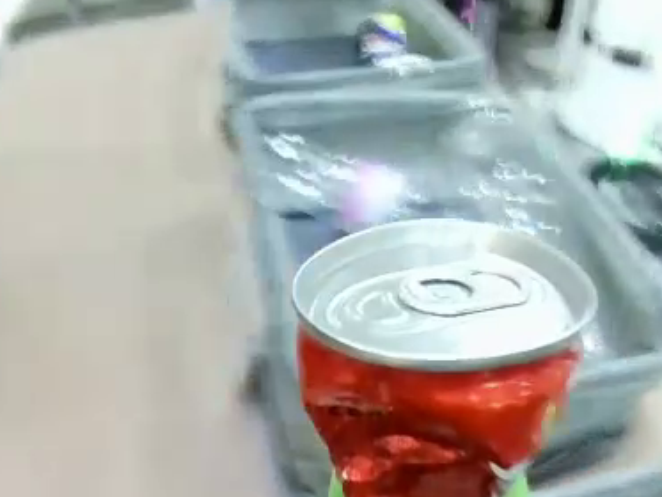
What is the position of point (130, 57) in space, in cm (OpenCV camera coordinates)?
(-24.4, -23.9, 74.7)

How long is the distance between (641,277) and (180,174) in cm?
38.9

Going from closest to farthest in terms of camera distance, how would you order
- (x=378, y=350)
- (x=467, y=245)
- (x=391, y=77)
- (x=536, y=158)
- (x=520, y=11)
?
(x=378, y=350) < (x=467, y=245) < (x=536, y=158) < (x=391, y=77) < (x=520, y=11)

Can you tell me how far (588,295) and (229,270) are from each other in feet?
1.274

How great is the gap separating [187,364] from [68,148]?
0.312m

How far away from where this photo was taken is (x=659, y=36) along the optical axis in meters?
0.711

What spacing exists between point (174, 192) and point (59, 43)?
0.419 m

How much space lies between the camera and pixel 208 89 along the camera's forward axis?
26.75 inches

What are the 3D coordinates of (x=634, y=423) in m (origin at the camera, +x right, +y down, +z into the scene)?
(0.196, 0.108, 0.372)

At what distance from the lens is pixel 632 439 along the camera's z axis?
0.363 m

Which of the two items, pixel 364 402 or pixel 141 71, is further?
pixel 141 71

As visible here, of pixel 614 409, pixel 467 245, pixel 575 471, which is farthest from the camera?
pixel 575 471

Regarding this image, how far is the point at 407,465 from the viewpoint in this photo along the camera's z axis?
3.90 inches

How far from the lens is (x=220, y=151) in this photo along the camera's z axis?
58.7 centimetres

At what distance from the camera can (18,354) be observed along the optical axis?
0.410 metres

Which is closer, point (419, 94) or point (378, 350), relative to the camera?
point (378, 350)

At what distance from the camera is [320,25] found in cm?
76.8

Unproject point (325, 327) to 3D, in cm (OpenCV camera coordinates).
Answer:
(-0.1, 1.2, 10.0)

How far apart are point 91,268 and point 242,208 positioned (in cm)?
13.2

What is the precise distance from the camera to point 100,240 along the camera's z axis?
1.628ft

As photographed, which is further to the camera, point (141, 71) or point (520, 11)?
point (520, 11)

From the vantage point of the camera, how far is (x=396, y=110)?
1.630 feet
